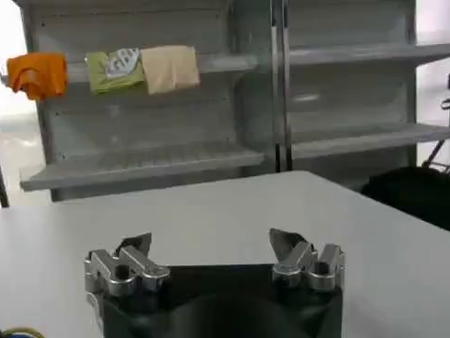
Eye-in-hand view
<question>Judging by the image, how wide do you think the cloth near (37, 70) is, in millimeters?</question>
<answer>189 mm</answer>
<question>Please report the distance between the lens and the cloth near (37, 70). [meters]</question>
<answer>1.007 m</answer>
